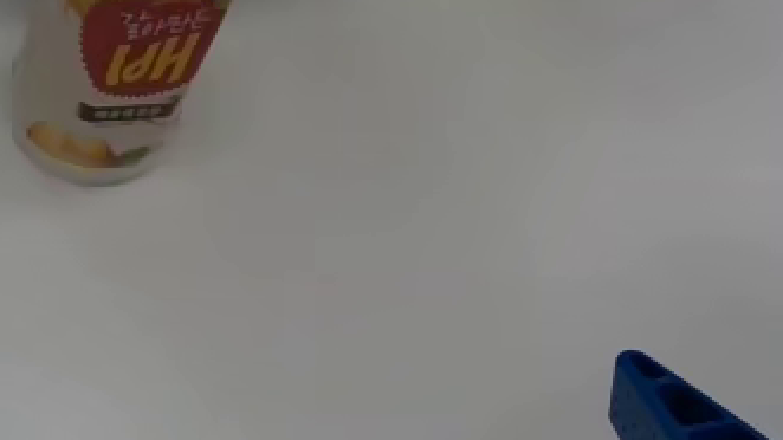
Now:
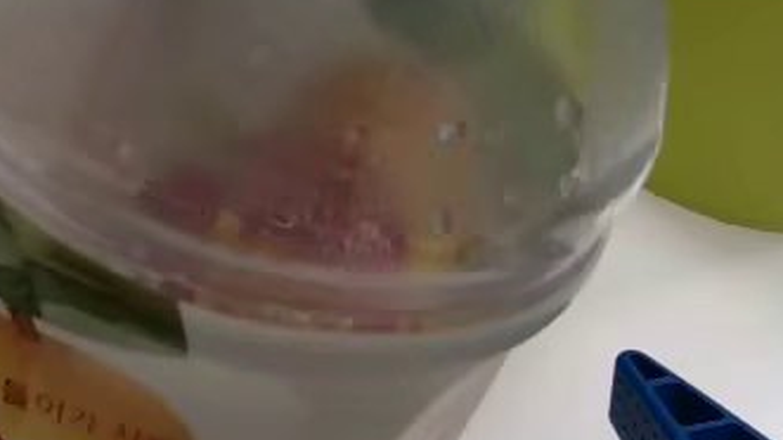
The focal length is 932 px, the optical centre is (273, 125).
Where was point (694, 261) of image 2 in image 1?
out of view
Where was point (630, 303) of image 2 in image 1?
out of view
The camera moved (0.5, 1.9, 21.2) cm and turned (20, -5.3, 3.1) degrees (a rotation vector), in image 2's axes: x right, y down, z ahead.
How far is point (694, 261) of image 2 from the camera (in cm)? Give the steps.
In image 1: out of view, so can't triangulate
Estimated depth ≈ 32.5 cm
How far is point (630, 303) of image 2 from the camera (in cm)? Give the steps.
In image 1: out of view, so can't triangulate
Estimated depth ≈ 29.7 cm
